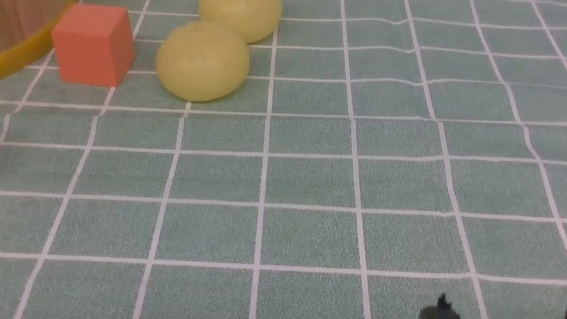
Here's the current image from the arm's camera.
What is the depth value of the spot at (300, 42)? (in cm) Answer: 44.4 centimetres.
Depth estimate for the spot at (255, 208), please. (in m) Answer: Its depth is about 0.317 metres.
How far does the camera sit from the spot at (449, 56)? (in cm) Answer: 42.7 centimetres from the camera.
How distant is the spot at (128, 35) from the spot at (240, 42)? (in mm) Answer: About 76 millimetres, straight-line.
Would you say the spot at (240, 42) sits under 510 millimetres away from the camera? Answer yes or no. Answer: Yes
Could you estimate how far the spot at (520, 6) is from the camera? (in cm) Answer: It's about 48.0 centimetres away.
